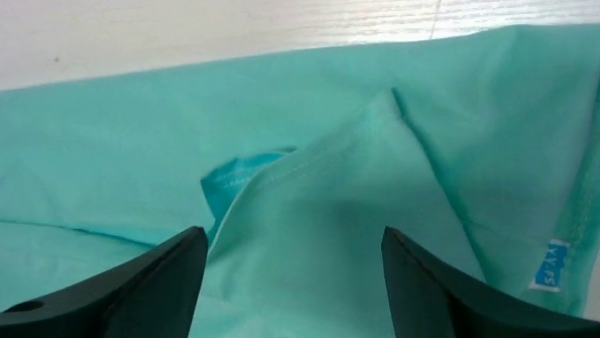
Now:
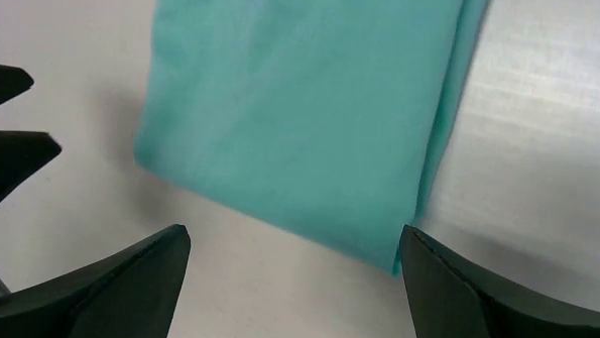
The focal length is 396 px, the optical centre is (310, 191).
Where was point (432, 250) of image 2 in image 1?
on the gripper
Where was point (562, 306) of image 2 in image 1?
on the gripper
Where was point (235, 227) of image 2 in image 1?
out of view
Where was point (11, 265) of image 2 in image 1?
out of view
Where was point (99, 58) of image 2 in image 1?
out of view
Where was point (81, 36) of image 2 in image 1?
out of view
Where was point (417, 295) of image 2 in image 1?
on the gripper
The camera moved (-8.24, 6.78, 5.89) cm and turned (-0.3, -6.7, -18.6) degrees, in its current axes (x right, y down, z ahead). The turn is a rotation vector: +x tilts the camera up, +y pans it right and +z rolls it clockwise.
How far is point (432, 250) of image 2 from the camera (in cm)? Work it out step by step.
Same point in image 1: it moves with the camera, so can't triangulate
Estimated depth ≈ 11.6 cm
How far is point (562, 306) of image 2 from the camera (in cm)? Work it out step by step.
Same point in image 1: it moves with the camera, so can't triangulate
Estimated depth ≈ 7.8 cm
